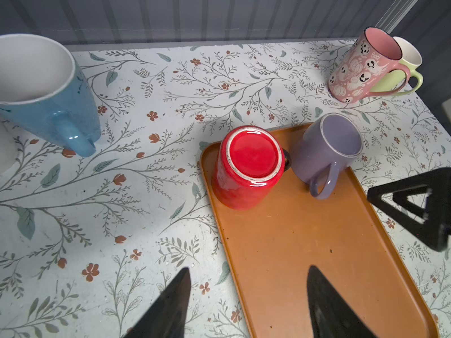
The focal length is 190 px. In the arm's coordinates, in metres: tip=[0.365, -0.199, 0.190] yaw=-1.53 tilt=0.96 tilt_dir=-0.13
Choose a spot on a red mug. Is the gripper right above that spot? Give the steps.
Red mug: pixel (252, 161)
Where the gripper would land: (214, 276)
Error right in the picture ≈ 0.029 m
Error up in the picture ≈ 0.113 m
Picture right, in the arm's axes = (cos(yaw), sin(yaw)) = (cos(-1.53), sin(-1.53)) = (0.041, -0.999)
Picture up, in the arm's axes = (-sin(yaw), cos(yaw)) = (0.999, 0.041)
Move = error right × picture right + error up × picture up = 0.029 × (0.041, -0.999) + 0.113 × (0.999, 0.041) = (0.114, -0.024) m
New position = tip + move = (0.365, -0.199) + (0.114, -0.024) = (0.479, -0.223) m
Distance to move = √(0.114² + (-0.024)²) = 0.116 m
Lined up (within 0.02 m)? 0.116 ≥ 0.02, so no
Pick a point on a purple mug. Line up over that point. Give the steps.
Purple mug: pixel (328, 148)
Where the gripper would land: (214, 276)
Error right in the picture ≈ 0.137 m
Error up in the picture ≈ 0.146 m
Picture right, in the arm's axes = (cos(yaw), sin(yaw)) = (cos(-1.53), sin(-1.53)) = (0.041, -0.999)
Picture up, in the arm's axes = (-sin(yaw), cos(yaw)) = (0.999, 0.041)
Move = error right × picture right + error up × picture up = 0.137 × (0.041, -0.999) + 0.146 × (0.999, 0.041) = (0.151, -0.131) m
New position = tip + move = (0.365, -0.199) + (0.151, -0.131) = (0.516, -0.330) m
Distance to move = √(0.151² + (-0.131)²) = 0.200 m
Lined up before the move (within 0.02 m)? 0.200 ≥ 0.02, so no
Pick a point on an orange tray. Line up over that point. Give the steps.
Orange tray: pixel (298, 230)
Where the gripper would land: (214, 276)
Error right in the picture ≈ 0.123 m
Error up in the picture ≈ 0.057 m
Picture right, in the arm's axes = (cos(yaw), sin(yaw)) = (cos(-1.53), sin(-1.53)) = (0.041, -0.999)
Picture up, in the arm's axes = (-sin(yaw), cos(yaw)) = (0.999, 0.041)
Move = error right × picture right + error up × picture up = 0.123 × (0.041, -0.999) + 0.057 × (0.999, 0.041) = (0.062, -0.121) m
New position = tip + move = (0.365, -0.199) + (0.062, -0.121) = (0.427, -0.320) m
Distance to move = √(0.062² + (-0.121)²) = 0.136 m
Lined up before the move (within 0.02 m)? 0.136 ≥ 0.02, so no
